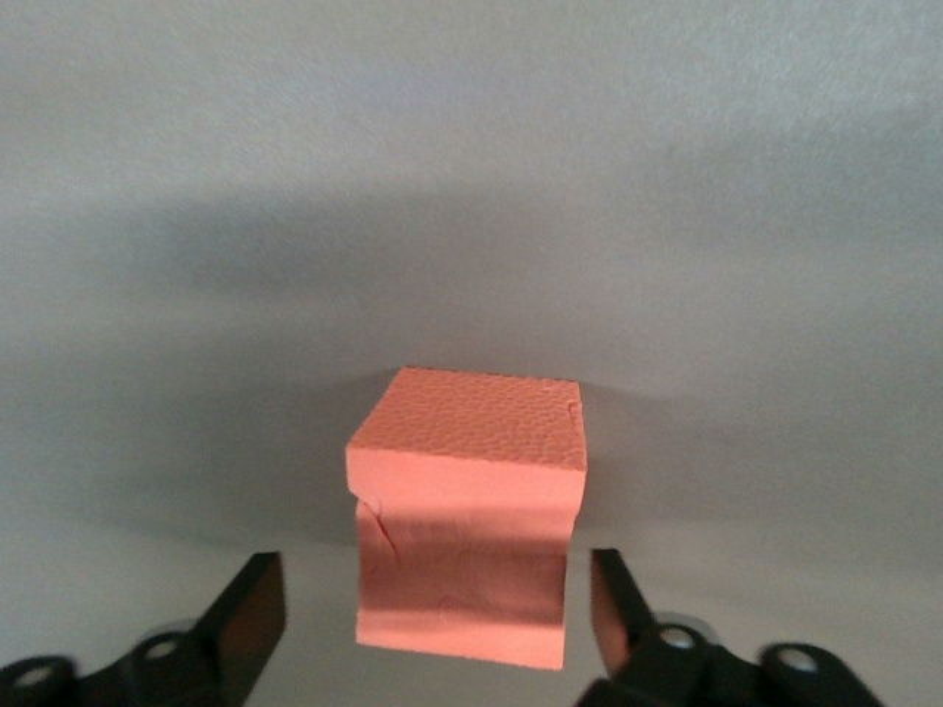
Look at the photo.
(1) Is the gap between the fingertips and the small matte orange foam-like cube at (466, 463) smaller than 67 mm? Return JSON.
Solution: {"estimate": true}
